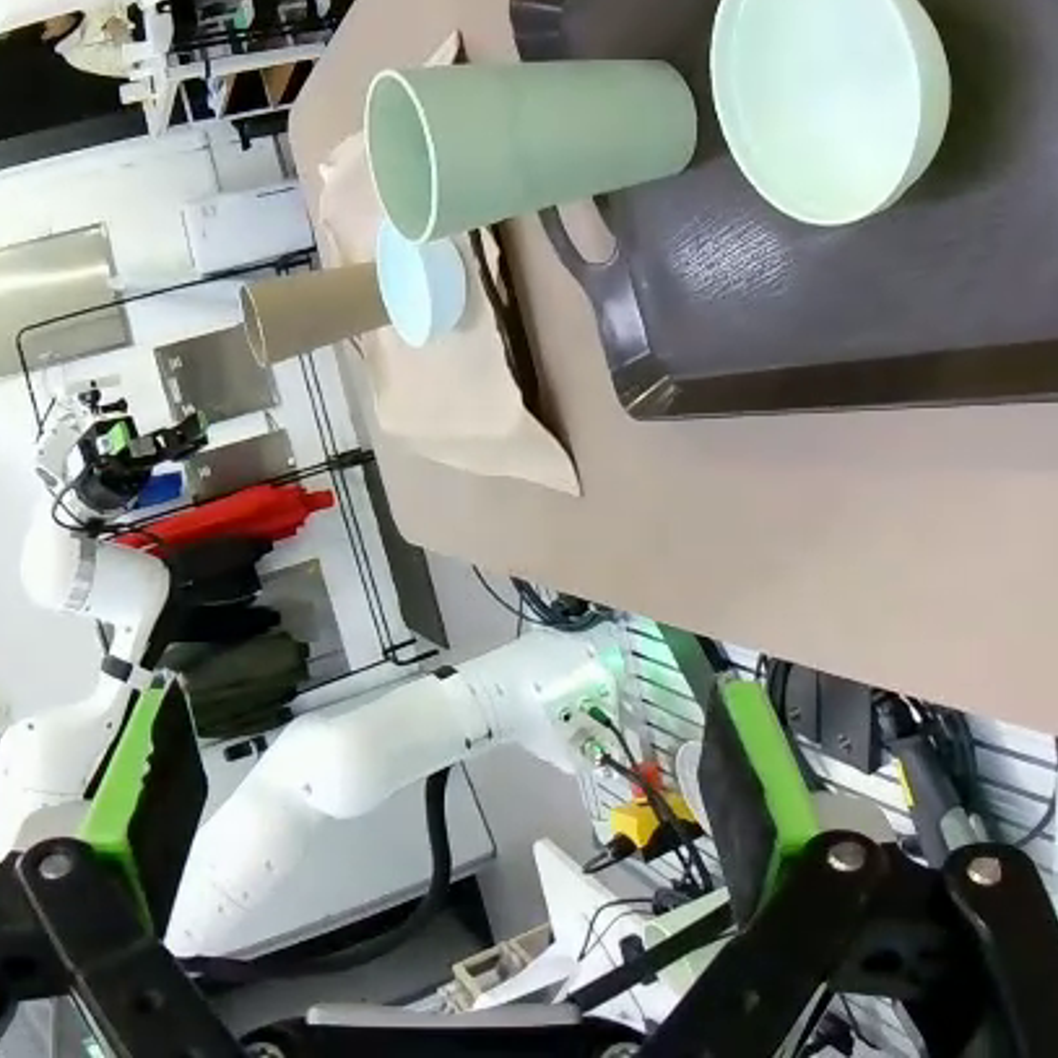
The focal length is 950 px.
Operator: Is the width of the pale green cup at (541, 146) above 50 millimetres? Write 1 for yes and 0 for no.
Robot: 1
